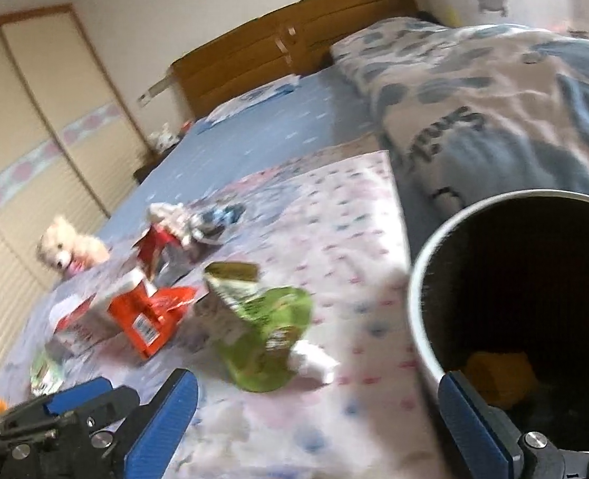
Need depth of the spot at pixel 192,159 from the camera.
about 138.4 centimetres
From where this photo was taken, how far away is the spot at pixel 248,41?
about 199.8 centimetres
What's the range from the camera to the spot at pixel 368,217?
about 29.7 centimetres
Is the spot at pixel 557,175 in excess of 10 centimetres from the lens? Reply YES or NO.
YES
